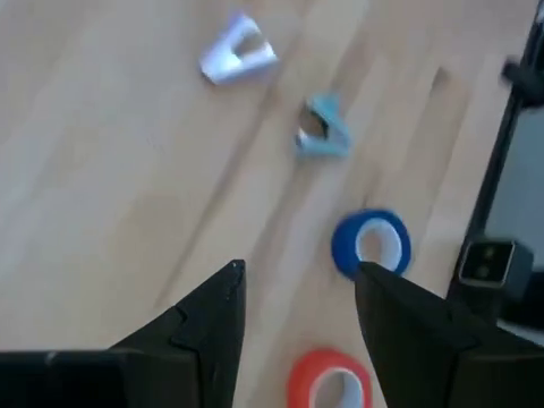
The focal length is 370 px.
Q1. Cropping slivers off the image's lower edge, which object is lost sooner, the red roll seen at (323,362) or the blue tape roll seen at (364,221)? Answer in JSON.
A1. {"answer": "the red roll"}

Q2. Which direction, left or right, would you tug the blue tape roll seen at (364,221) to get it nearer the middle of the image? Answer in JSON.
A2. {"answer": "left"}

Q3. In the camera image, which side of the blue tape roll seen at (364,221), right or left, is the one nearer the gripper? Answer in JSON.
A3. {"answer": "left"}

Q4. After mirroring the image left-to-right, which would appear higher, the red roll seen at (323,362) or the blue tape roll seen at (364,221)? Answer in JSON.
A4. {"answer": "the blue tape roll"}

